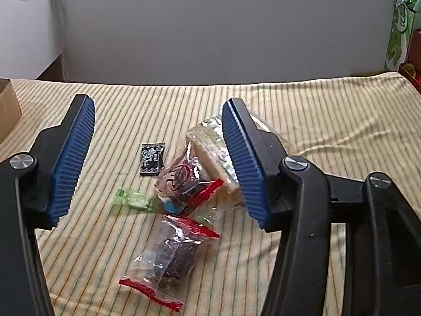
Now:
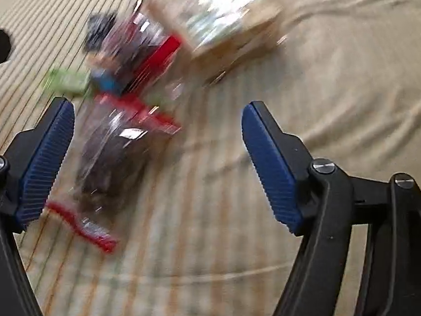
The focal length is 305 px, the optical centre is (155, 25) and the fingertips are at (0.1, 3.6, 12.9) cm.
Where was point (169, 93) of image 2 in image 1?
[211, 214]
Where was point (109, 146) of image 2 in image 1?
[178, 249]
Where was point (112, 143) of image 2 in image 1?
[181, 248]
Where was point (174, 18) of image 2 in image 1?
[215, 161]
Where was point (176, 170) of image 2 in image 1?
[216, 262]
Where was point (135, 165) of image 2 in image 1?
[194, 260]
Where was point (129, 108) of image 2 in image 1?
[186, 225]
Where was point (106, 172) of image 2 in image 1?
[175, 264]
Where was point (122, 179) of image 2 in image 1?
[186, 269]
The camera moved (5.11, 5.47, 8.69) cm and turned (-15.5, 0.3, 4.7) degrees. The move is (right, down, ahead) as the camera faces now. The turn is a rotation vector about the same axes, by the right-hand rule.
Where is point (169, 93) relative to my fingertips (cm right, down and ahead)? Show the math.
Same point in image 1: (211, 214)
Lens distortion: too large to triangulate
Depth by eye: about 18.1 cm
Right of the camera = (x - centre x) * depth / focal length = (169 - 155) * 18.1 / 305 = 0.8 cm
Down from the camera = (y - centre y) * depth / focal length = (93 - 25) * 18.1 / 305 = 4.0 cm
Offset = (right, down, depth) - fingertips = (0.8, 4.0, 18.1) - (0.1, 3.6, 12.9) = (0.7, 0.4, 5.2) cm
Would closing now pinch that exact spot? no
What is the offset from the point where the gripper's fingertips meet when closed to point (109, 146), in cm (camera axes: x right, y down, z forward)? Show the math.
Same point in image 1: (178, 249)
Lens distortion: too large to triangulate
Depth by eye: about 13.6 cm
Right of the camera: about -2.2 cm
Down from the camera: about 5.8 cm
Offset = (right, down, depth) - fingertips = (-2.2, 5.8, 13.6) - (0.1, 3.6, 12.9) = (-2.3, 2.2, 0.7) cm
Would closing now pinch that exact spot? no
